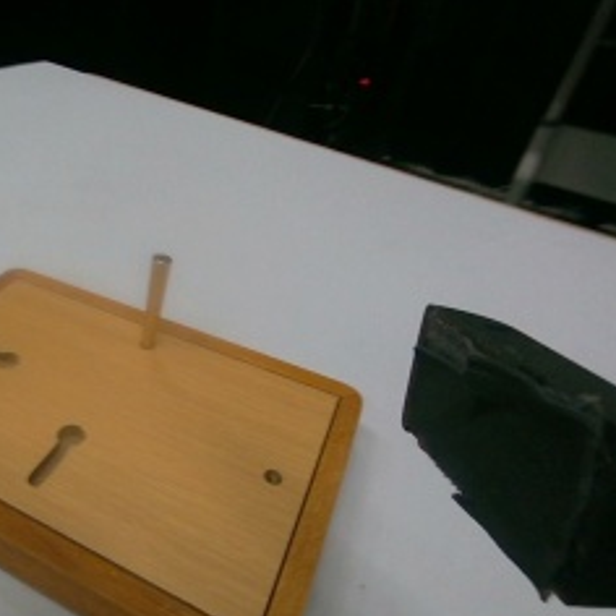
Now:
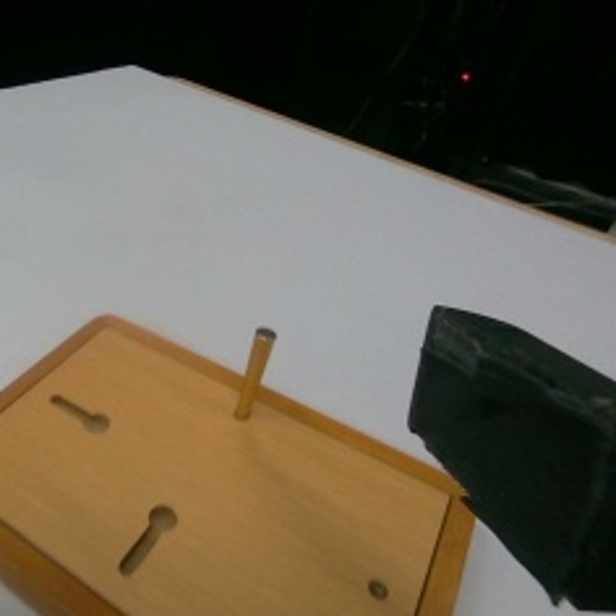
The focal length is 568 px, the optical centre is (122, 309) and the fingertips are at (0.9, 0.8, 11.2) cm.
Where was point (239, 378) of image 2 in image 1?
[144, 314]
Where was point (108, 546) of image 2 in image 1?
[17, 463]
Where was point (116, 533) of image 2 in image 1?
[24, 452]
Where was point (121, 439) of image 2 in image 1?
[30, 373]
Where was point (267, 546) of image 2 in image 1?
[171, 451]
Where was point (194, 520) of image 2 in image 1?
[102, 435]
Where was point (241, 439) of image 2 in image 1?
[147, 366]
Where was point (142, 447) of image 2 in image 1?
[51, 378]
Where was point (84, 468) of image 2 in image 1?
out of view
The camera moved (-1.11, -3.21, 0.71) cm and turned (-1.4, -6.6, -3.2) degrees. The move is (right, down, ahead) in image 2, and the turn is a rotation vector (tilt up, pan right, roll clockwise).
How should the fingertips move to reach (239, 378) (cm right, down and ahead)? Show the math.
Match in image 1: (144, 314)
Lens distortion: small
With the camera's turn undone = (144, 314) rotated by (1.4, 6.6, 3.2) degrees = (210, 303)
Parallax in y = 303 - 378 = -75 px
Pixels from centre = 303 - 309 = -6 px
Depth = (focal length · move down - pixels from centre · move ahead) / parallax = (568 · (-3.21) - (-6) · 0.71) / (-75) = (-1823.28 - (-4.26)) / (-75) = -1819.02 / (-75) = 24.3 cm
Right of the camera = (x - centre x) · depth / focal length = (239 - 122) · 24.3 / 568 = 5.0 cm
Down from the camera = (y - centre y) · depth / focal length = (378 - 309) · 24.3 / 568 = 3.0 cm
Offset = (right, down, depth) - fingertips = (5.0, 3.0, 24.3) - (0.9, 0.8, 11.2) = (4.1, 2.2, 13.1) cm
Would closing now pinch that exact spot? no
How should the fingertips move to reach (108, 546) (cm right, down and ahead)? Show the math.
Match in image 1: (17, 463)
Lens distortion: small
With the camera's turn undone = (17, 463) rotated by (1.4, 6.6, 3.2) degrees = (76, 442)
Parallax in y = 442 - 546 = -104 px
Pixels from centre = 442 - 309 = 133 px
Depth = (focal length · move down - pixels from centre · move ahead) / parallax = (568 · (-3.21) - 133 · 0.71) / (-104) = (-1823.28 - 94.43) / (-104) = -1917.71 / (-104) = 18.4 cm
Right of the camera = (x - centre x) · depth / focal length = (108 - 122) · 18.4 / 568 = -0.5 cm
Down from the camera = (y - centre y) · depth / focal length = (546 - 309) · 18.4 / 568 = 7.7 cm
Offset = (right, down, depth) - fingertips = (-0.5, 7.7, 18.4) - (0.9, 0.8, 11.2) = (-1.4, 6.9, 7.2) cm
Would closing now pinch that exact spot? no
